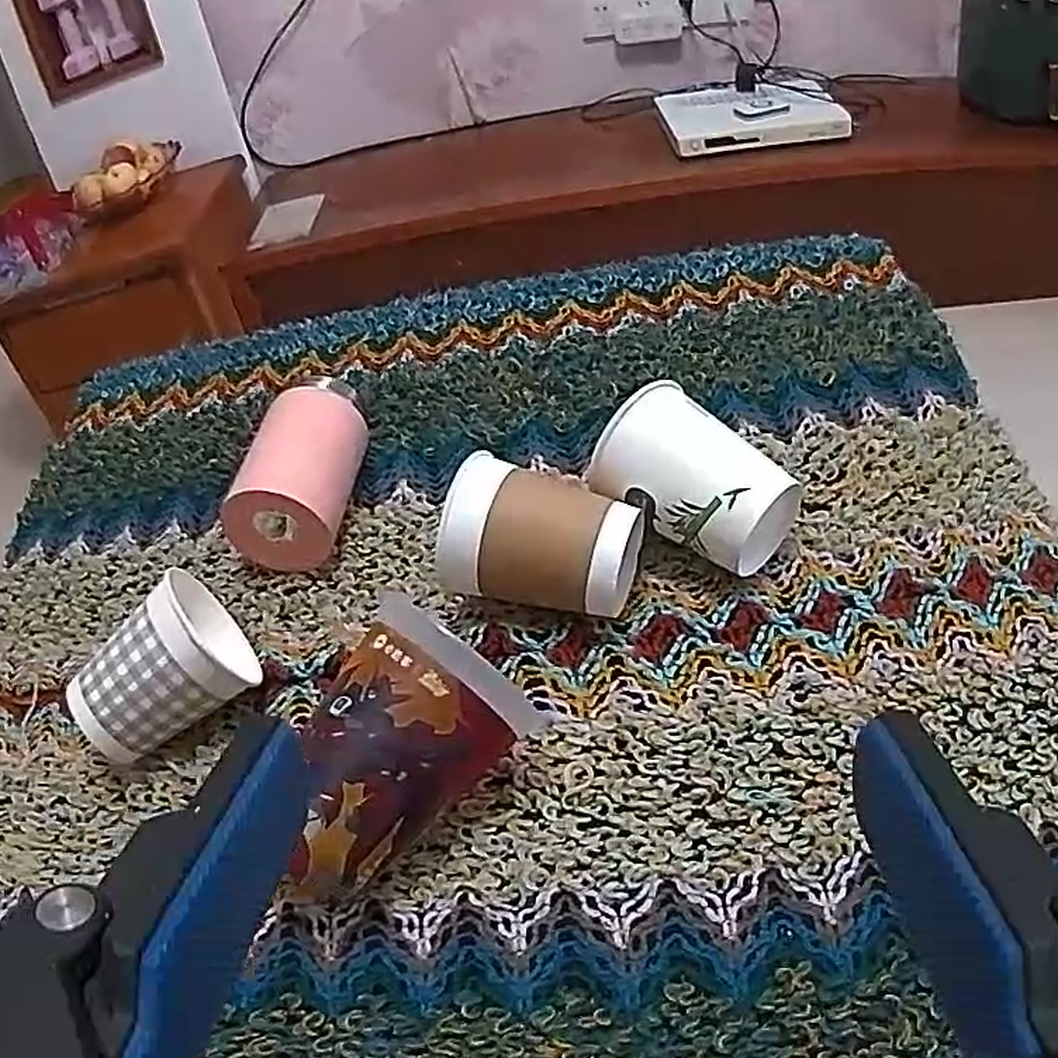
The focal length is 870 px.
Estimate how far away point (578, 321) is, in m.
0.59
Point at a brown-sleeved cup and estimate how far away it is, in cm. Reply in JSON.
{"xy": [545, 540], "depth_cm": 38.2}
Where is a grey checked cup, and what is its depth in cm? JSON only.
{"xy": [158, 677], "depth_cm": 35.8}
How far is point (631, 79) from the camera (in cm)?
161.2
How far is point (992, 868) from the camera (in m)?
0.08
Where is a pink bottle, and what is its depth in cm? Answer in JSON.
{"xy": [294, 473], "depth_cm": 43.7}
